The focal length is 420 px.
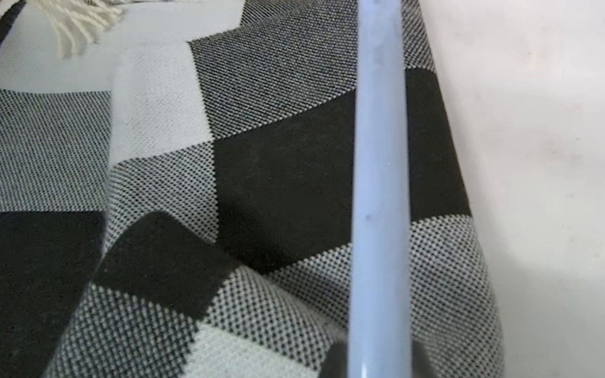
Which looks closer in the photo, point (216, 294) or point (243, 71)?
point (216, 294)

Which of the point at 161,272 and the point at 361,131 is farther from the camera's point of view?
the point at 161,272

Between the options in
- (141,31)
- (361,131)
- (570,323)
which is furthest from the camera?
(141,31)

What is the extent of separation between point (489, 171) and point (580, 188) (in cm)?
4.0

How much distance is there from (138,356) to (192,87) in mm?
126

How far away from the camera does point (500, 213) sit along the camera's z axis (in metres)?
0.184

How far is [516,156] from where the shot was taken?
0.632ft

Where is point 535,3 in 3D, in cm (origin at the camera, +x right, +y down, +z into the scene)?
(14.3, -10.6, 23.0)

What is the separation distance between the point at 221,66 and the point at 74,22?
0.139 meters

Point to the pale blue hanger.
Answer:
[378,167]

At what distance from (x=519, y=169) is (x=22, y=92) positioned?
29.6cm

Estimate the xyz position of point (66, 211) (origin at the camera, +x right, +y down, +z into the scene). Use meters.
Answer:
(-0.115, 0.008, 0.237)

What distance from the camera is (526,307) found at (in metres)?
0.166

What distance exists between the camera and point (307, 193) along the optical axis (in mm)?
188

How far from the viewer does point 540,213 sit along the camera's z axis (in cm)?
17.9

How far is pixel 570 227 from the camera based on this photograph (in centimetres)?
17.3

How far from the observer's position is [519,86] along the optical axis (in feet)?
0.682

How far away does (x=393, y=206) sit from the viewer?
0.082 metres
